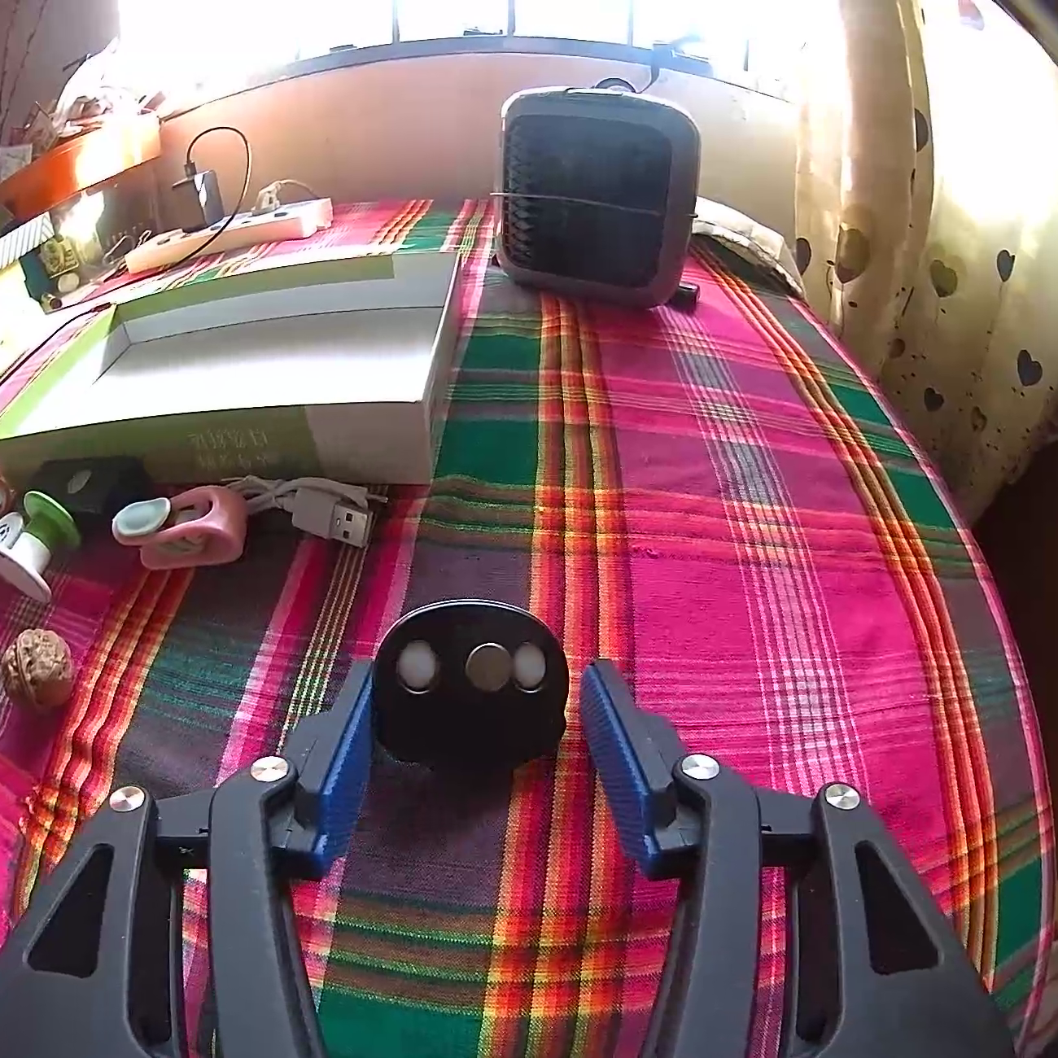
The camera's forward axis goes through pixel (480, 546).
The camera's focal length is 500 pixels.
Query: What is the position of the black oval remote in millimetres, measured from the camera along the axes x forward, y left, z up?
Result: 108, 2, -29
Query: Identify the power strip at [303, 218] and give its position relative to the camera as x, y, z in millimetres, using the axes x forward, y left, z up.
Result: 385, 168, 315
